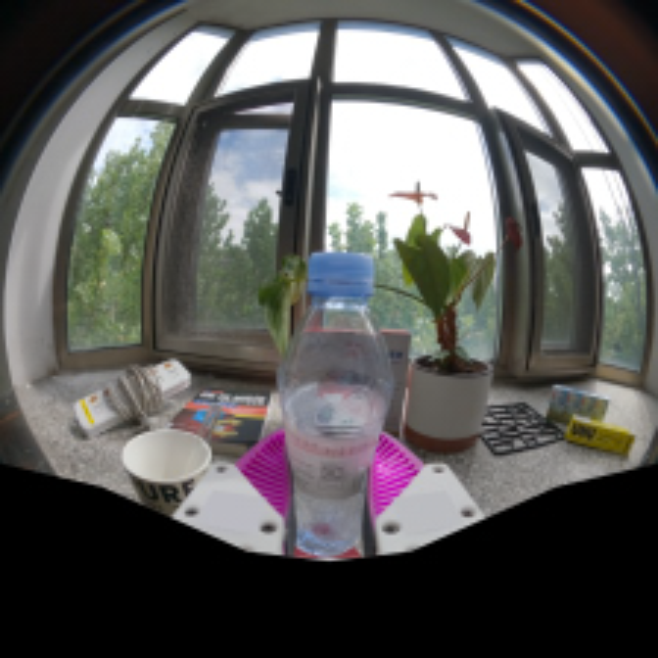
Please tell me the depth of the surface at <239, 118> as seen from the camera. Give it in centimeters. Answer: 73.1 cm
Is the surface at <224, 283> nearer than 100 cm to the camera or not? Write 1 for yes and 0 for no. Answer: 1
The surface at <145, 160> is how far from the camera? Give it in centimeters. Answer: 67.4 cm
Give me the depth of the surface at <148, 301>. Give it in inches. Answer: 30.0 in
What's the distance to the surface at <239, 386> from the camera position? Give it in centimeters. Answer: 71.3 cm
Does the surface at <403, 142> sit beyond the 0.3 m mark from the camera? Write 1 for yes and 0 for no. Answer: 1
